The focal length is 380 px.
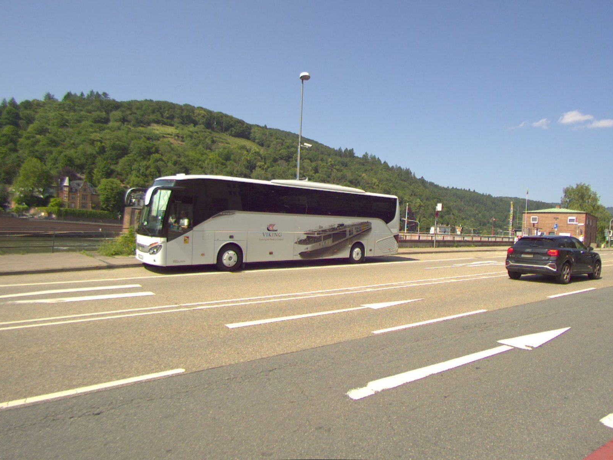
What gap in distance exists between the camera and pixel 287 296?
27.6 ft

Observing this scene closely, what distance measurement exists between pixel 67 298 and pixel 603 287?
43.4ft

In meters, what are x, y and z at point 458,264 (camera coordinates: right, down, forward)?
(7.13, 1.53, 17.34)

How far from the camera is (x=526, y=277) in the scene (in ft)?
39.7

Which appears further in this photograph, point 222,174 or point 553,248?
point 222,174

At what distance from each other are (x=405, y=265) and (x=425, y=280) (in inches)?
208

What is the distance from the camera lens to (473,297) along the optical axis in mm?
8417

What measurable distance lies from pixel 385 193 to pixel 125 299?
1488cm

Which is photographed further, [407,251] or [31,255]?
[407,251]

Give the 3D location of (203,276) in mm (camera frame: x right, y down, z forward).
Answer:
(-3182, 1378, 11866)

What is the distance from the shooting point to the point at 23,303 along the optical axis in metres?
7.39

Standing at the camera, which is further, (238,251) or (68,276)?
(238,251)

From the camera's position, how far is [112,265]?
1388cm

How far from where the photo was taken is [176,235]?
43.3 feet

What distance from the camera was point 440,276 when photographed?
1237cm

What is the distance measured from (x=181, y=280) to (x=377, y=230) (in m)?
11.5

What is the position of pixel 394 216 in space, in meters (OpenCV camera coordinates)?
(4.83, -0.75, 20.48)

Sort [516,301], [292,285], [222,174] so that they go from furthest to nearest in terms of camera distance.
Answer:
[222,174] > [292,285] > [516,301]

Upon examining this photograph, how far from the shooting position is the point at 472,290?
9457 millimetres

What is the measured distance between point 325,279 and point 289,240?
5.08 meters

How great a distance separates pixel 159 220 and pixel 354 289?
24.0 ft

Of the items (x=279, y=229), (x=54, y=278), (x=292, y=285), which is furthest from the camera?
(x=279, y=229)

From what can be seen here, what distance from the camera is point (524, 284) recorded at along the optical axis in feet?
34.4
